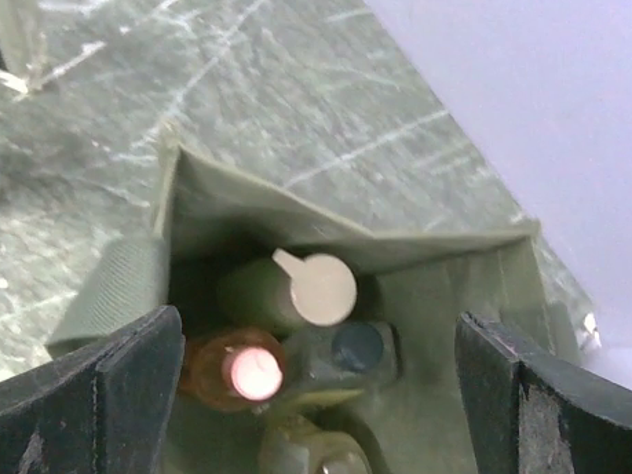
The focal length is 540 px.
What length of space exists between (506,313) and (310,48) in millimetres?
403

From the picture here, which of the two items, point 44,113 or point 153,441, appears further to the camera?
point 44,113

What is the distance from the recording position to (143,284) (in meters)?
0.215

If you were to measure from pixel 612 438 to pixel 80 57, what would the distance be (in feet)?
1.808

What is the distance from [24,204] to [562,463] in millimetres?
499

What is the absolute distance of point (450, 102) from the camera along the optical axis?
0.644 m

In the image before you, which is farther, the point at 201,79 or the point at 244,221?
the point at 201,79

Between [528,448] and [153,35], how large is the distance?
1.787 feet

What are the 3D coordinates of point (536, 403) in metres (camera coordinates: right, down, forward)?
(0.035, 0.027, 0.084)

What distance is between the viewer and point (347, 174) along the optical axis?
59.4 cm

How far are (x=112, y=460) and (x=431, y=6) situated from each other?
57.6 centimetres

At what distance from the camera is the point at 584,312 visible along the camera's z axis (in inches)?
27.14

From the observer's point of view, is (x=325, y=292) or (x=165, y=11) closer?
(x=325, y=292)

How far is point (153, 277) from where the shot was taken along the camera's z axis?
217 millimetres

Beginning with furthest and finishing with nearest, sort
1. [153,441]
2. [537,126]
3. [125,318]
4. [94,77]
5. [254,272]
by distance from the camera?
[537,126] > [94,77] > [254,272] > [125,318] > [153,441]

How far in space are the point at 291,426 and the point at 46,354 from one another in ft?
0.724

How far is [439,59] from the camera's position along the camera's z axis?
615 mm

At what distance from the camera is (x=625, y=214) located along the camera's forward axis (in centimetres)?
56.2

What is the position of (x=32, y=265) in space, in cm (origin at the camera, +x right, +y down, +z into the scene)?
(-24.3, 2.5, 47.3)

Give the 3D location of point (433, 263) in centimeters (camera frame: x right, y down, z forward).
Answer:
(8.1, 1.9, 37.3)

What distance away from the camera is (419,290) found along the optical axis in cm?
39.2

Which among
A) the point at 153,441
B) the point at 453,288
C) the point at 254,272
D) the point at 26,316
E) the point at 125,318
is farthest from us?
the point at 26,316

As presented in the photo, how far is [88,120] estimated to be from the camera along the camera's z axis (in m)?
0.507
